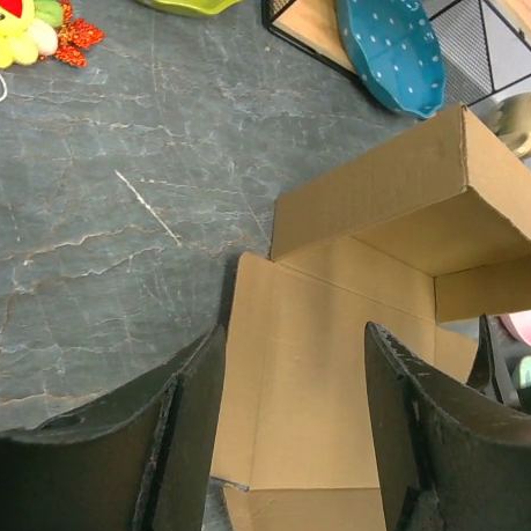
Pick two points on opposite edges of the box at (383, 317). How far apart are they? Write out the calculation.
Real span ≈ 31.9 cm
Edges: (229, 512), (513, 156)
Apparent span = √((513 - 229)² + (512 - 156)²) = 455 px
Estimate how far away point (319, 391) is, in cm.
39.8
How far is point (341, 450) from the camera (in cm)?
40.2
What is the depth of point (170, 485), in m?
0.09
